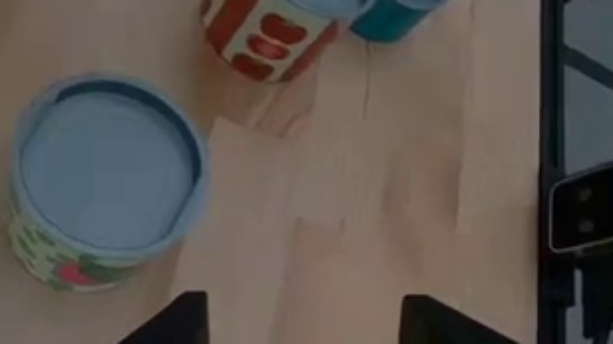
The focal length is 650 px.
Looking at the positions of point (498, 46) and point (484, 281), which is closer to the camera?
point (484, 281)

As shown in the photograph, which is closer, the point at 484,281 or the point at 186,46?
the point at 186,46

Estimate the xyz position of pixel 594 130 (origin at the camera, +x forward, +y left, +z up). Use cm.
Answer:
(188.8, -80.5, 11.4)

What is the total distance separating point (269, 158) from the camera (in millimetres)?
303

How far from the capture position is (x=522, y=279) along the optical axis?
1.154 feet

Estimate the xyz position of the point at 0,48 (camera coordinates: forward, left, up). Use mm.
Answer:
(260, 126, 51)

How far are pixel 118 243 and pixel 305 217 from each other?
0.380ft

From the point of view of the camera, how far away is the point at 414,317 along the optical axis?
100 millimetres

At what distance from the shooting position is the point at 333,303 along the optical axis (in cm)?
29.1

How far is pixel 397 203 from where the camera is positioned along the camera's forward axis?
330 millimetres

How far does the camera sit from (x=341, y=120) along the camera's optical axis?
33.2 cm

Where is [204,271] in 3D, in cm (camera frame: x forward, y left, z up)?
(26.7, 4.3, -4.2)

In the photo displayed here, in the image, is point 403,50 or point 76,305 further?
point 403,50

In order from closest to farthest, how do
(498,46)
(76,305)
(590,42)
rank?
(76,305) < (498,46) < (590,42)

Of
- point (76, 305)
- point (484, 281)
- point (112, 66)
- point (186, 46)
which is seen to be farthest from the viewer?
point (484, 281)

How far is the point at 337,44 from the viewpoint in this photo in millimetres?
350

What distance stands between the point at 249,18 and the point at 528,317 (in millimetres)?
210

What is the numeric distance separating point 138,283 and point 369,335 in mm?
109

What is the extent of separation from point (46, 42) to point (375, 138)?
165 mm

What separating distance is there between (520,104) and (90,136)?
0.279 metres

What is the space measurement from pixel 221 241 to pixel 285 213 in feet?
0.117

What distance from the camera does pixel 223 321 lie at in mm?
263

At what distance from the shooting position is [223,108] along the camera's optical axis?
30.1 centimetres
